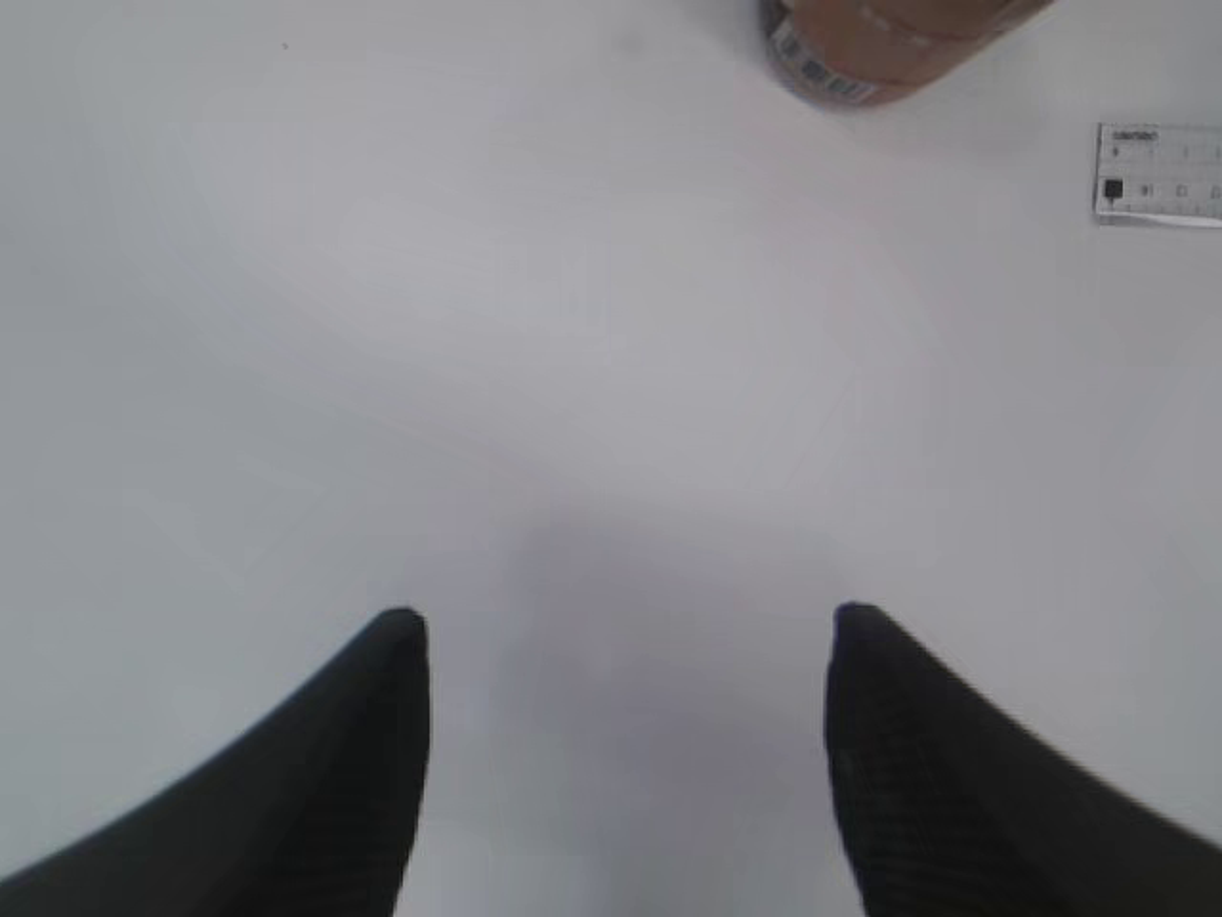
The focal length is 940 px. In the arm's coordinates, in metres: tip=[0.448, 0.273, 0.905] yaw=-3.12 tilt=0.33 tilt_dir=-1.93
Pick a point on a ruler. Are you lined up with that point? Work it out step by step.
Ruler: pixel (1159, 172)
Going straight down, the gripper lands at: (558, 508)
Offset right in the image ≈ 0.174 m
Offset up in the image ≈ 0.096 m
Image right, in the arm's axes = (cos(yaw), sin(yaw)) = (cos(-3.12), sin(-3.12)) = (-1.000, -0.022)
Image up, in the arm's axes = (-sin(yaw), cos(yaw)) = (0.022, -1.000)
Move = offset right × image right + offset up × image up = 0.174 × (-1.000, -0.022) + 0.096 × (0.022, -1.000) = (-0.172, -0.100) m
New position = tip + move = (0.448, 0.273) + (-0.172, -0.100) = (0.276, 0.173) m
Distance to move = √((-0.172)² + (-0.100)²) = 0.199 m
Lined up (within 0.02 m)? 0.199 ≥ 0.02, so no
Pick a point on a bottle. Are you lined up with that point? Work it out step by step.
Bottle: pixel (846, 52)
Going straight down, the gripper lands at: (558, 508)
Offset right in the image ≈ 0.065 m
Offset up in the image ≈ 0.114 m
Image right, in the arm's axes = (cos(yaw), sin(yaw)) = (cos(-3.12), sin(-3.12)) = (-1.000, -0.022)
Image up, in the arm's axes = (-sin(yaw), cos(yaw)) = (0.022, -1.000)
Move = offset right × image right + offset up × image up = 0.065 × (-1.000, -0.022) + 0.114 × (0.022, -1.000) = (-0.062, -0.115) m
New position = tip + move = (0.448, 0.273) + (-0.062, -0.115) = (0.386, 0.158) m
Distance to move = √((-0.062)² + (-0.115)²) = 0.131 m
Lined up (within 0.02 m)? 0.131 ≥ 0.02, so no
